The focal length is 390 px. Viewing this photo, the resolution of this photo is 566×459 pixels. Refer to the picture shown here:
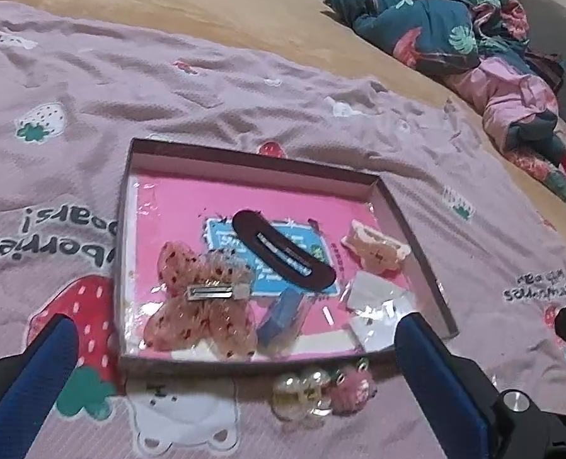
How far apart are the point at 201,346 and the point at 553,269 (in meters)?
0.599

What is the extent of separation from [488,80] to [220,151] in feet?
3.410

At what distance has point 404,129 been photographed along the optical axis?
2.369 feet

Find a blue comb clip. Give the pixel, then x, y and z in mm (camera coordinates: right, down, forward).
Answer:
[282,319], at (0, 68, 287)

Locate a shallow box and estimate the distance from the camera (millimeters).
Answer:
[253,162], 419 millimeters

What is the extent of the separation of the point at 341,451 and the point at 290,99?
0.509 metres

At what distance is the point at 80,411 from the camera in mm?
206

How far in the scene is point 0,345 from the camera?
208mm

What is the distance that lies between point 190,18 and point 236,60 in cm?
30.2

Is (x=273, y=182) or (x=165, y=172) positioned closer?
(x=165, y=172)

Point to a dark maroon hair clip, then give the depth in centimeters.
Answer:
(283,253), 35.5 centimeters

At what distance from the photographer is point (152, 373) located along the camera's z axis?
239 millimetres

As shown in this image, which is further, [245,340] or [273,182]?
[273,182]

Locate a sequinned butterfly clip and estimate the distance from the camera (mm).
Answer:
(199, 303), 281 mm

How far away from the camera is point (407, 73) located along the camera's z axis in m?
1.105

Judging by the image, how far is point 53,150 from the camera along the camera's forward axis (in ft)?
1.116

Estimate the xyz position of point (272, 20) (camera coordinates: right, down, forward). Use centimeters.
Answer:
(-1.6, -60.8, 101.6)

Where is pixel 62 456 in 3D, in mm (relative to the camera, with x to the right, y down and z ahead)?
(-129, 143, 180)

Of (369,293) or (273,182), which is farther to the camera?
(273,182)

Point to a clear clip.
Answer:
(297, 391)

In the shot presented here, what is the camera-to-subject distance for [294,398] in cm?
26.0

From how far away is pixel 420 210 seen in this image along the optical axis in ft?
1.701
